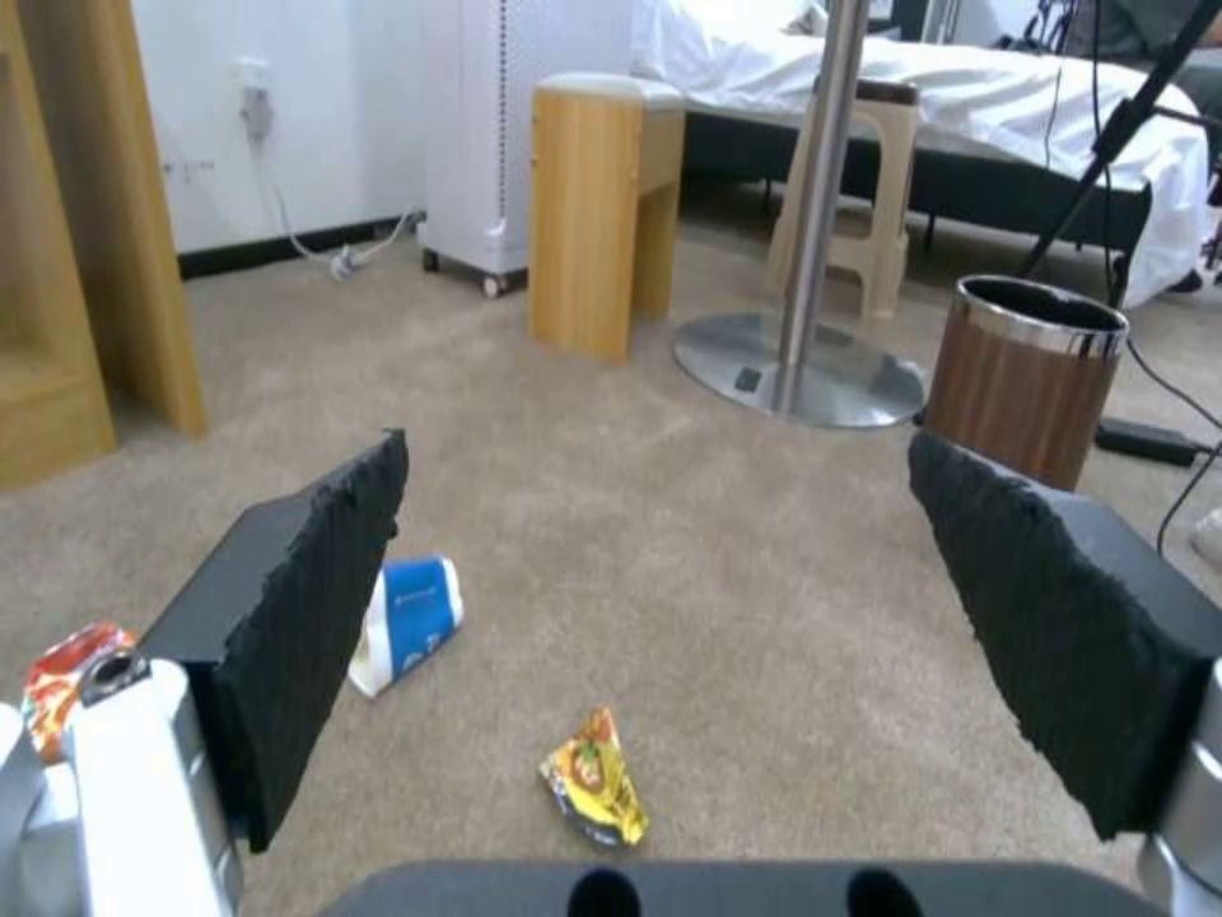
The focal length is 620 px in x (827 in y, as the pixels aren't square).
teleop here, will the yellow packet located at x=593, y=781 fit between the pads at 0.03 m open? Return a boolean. False
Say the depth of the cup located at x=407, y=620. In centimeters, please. 61.6 cm
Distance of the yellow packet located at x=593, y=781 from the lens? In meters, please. 0.529 m
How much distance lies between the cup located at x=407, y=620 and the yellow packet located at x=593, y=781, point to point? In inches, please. 8.9 in
